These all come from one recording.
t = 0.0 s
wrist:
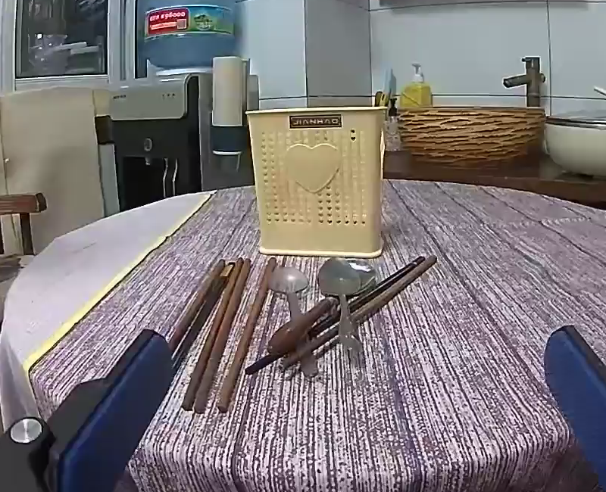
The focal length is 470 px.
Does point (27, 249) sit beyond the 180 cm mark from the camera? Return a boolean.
False

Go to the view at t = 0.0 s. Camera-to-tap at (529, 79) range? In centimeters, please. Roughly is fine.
Approximately 113 cm.

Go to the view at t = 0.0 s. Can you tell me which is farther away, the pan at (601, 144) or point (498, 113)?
Point (498, 113).

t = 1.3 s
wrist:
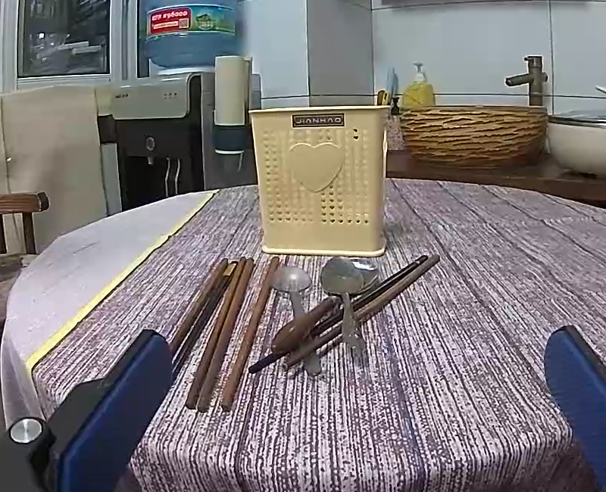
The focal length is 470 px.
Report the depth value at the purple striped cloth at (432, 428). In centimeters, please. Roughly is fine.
Approximately 22 cm.

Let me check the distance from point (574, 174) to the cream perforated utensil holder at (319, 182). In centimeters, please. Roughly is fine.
Approximately 71 cm.

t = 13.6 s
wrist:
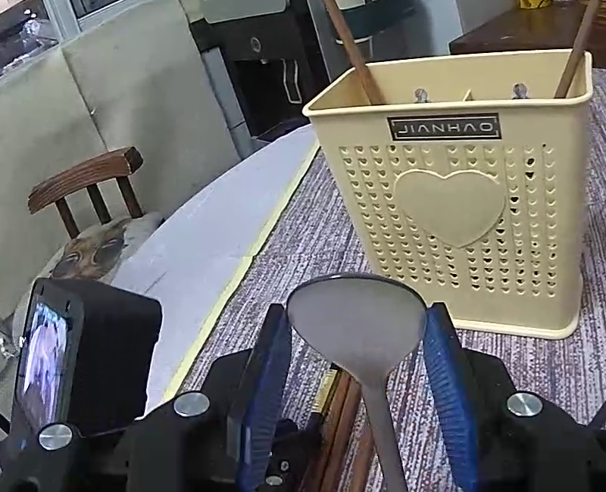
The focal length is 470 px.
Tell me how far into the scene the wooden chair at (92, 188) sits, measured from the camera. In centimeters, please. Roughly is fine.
Approximately 85 cm.

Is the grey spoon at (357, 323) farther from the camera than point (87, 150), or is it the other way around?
Point (87, 150).

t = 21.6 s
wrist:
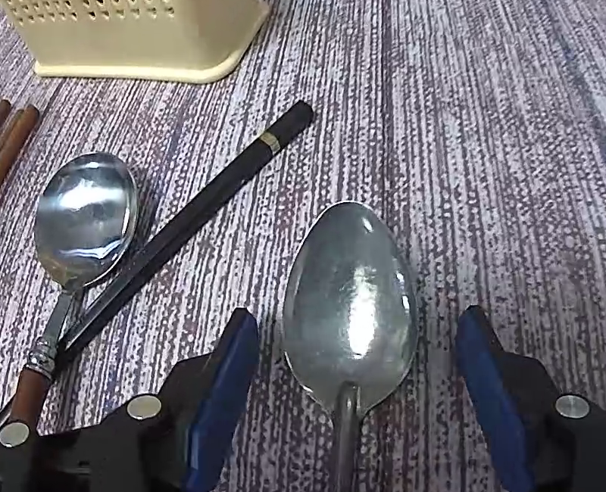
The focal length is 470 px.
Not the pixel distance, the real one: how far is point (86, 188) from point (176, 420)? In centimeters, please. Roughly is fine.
Approximately 10 cm.

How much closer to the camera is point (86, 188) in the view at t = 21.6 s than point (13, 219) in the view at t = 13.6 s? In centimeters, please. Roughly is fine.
72 cm.

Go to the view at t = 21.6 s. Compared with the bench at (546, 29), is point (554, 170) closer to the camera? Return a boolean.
True

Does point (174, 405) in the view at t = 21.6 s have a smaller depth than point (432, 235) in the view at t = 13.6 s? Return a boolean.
True

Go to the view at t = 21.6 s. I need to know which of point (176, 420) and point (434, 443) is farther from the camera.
Point (434, 443).

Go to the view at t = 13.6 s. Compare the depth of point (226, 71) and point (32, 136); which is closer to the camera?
Point (32, 136).

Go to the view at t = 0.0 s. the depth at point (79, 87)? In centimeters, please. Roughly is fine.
Approximately 113 cm.

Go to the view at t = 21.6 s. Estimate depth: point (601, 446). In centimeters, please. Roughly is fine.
Approximately 6 cm.

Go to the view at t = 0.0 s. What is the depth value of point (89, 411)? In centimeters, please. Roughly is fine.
Approximately 8 cm.

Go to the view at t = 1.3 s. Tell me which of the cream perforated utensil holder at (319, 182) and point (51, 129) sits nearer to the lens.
The cream perforated utensil holder at (319, 182).

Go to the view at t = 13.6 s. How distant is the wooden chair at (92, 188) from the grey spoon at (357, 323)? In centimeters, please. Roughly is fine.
Approximately 85 cm.

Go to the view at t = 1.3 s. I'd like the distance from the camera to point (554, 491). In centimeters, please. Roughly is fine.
Approximately 20 cm.

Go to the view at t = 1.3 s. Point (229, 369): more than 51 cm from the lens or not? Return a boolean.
False

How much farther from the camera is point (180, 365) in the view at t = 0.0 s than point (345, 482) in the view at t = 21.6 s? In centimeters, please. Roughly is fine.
19 cm.

